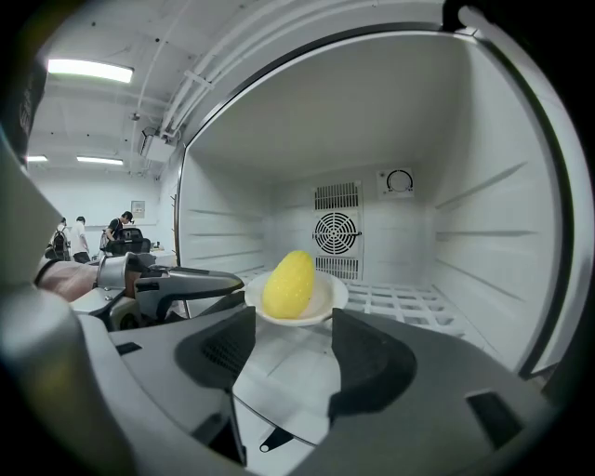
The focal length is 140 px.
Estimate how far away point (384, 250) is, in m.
0.225
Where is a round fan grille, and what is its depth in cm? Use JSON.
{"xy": [337, 231], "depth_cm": 26.5}
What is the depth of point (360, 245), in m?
0.246
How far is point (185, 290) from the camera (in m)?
0.101
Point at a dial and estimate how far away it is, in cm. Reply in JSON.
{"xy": [399, 180], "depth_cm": 20.3}
